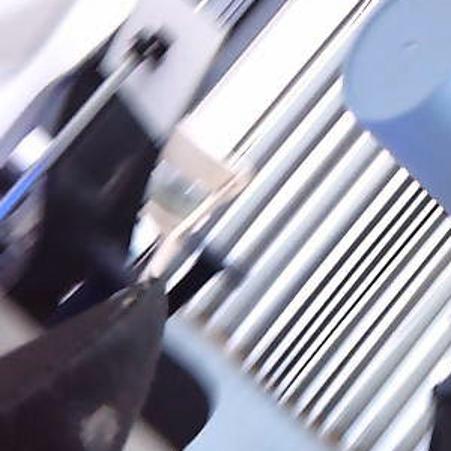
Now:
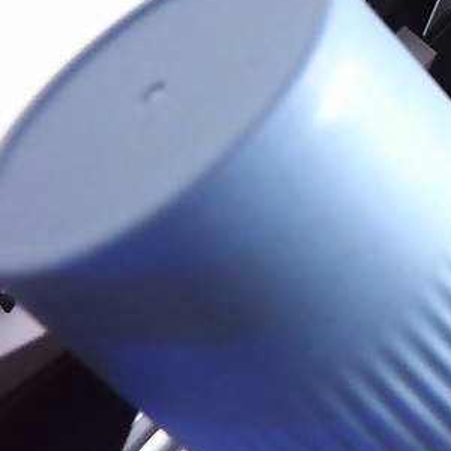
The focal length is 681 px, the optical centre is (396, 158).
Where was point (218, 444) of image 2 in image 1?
moved
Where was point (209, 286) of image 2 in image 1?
moved
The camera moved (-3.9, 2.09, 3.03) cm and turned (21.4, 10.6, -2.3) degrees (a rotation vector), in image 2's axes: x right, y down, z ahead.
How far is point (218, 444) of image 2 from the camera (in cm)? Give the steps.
In image 1: it moved, so can't triangulate
Estimated depth ≈ 9.5 cm
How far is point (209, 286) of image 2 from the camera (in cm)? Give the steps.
In image 1: it moved, so can't triangulate
Estimated depth ≈ 7.8 cm
